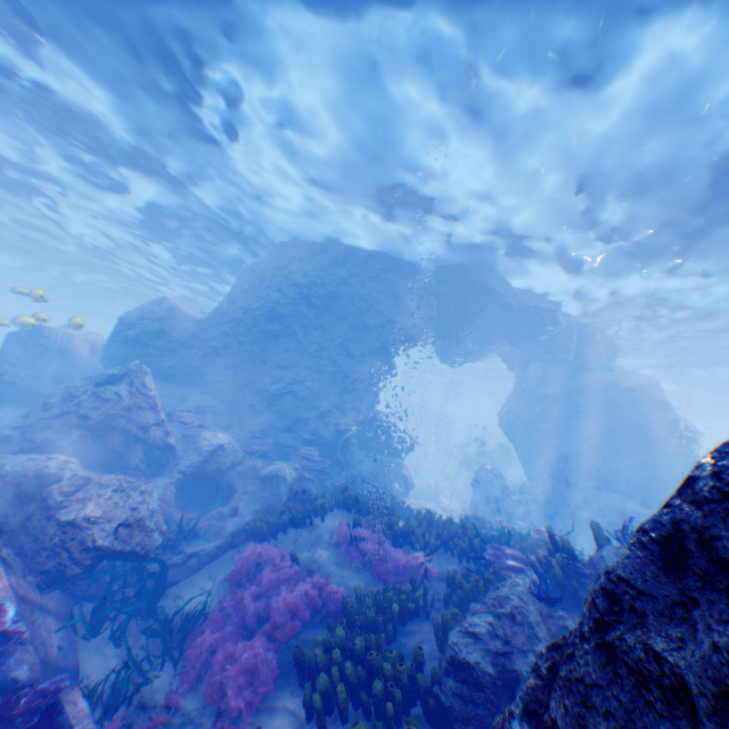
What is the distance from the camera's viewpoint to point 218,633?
6.70m

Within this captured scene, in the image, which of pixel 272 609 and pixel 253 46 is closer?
pixel 272 609

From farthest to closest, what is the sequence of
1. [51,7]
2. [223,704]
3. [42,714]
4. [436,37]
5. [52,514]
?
1. [51,7]
2. [436,37]
3. [52,514]
4. [223,704]
5. [42,714]

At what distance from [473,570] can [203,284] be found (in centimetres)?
2646

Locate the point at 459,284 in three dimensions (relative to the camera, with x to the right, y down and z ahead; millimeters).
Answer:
(4672, -3945, 17906)

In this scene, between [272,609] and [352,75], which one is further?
[352,75]

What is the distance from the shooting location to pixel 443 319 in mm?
19062

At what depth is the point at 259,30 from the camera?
8.25m

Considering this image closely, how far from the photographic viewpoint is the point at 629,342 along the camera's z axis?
940 inches

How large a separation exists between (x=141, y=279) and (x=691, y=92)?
3266cm

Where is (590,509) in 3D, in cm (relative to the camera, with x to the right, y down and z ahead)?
(1221, 784, 1969)

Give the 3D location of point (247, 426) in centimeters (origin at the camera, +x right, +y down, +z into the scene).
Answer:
(-489, 260, 1528)

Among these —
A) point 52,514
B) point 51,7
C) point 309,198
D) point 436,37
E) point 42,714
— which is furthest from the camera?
point 309,198

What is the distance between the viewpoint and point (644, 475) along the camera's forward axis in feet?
65.3

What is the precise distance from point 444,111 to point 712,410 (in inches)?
1949

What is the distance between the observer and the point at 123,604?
681 centimetres

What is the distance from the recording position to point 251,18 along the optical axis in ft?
26.4

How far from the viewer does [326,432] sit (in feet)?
52.4

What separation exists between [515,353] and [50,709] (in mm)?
23806

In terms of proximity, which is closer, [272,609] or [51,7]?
[272,609]

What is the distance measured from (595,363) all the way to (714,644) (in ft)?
78.1

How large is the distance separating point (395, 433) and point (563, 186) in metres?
12.7

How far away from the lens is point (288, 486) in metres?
11.3
